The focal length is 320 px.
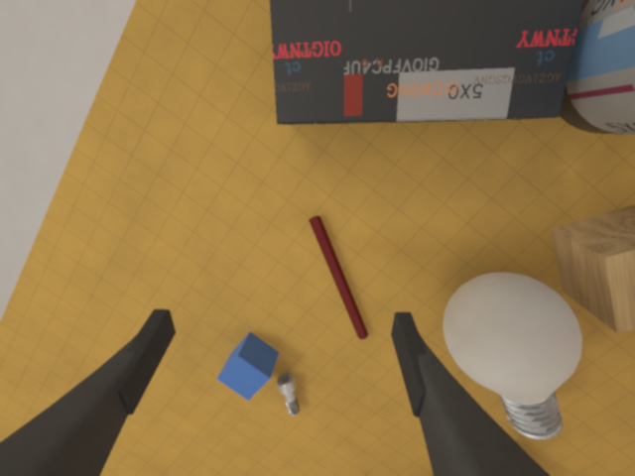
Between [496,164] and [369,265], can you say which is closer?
[496,164]

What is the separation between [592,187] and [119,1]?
1.177 m

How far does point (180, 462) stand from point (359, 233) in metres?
0.243

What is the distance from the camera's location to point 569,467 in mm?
217

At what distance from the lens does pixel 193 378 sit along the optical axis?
22.6 centimetres

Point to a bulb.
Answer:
(515, 345)

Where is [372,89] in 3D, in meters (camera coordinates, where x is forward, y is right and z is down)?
(0.123, 0.022, -0.058)

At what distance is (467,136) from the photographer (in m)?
0.156

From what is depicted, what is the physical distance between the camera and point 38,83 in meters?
0.972

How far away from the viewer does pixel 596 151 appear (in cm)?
15.3

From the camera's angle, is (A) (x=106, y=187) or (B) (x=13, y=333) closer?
(A) (x=106, y=187)

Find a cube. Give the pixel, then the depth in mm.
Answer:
(249,366), 187 mm

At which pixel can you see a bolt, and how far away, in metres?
(288, 390), 0.205 metres

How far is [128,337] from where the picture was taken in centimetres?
22.0

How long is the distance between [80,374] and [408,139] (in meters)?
0.281

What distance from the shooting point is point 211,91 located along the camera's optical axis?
162 mm

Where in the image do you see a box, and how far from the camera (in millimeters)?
(421,59), 118 millimeters

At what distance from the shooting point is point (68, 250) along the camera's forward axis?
0.663 ft

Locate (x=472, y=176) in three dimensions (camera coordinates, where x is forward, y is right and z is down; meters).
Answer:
(0.162, 0.080, -0.032)

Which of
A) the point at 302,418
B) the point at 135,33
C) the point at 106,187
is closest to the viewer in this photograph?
the point at 135,33

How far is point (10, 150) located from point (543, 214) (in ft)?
4.836
